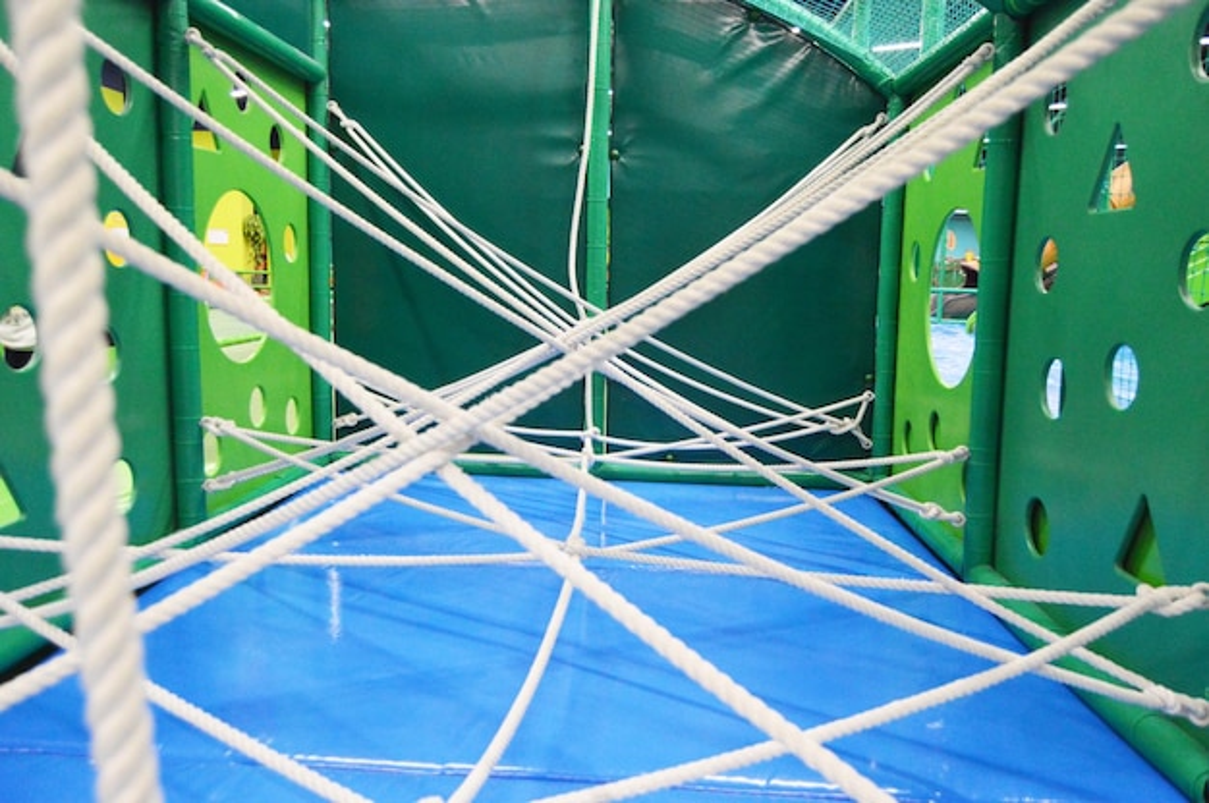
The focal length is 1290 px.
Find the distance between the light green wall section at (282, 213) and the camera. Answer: 341.4 centimetres
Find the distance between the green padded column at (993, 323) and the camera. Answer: 272.1 centimetres
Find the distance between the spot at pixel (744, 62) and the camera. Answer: 361.2 centimetres
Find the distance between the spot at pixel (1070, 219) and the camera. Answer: 246.3 centimetres
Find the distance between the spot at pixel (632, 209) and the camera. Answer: 368.4 centimetres
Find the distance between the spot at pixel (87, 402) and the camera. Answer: 135.1 centimetres
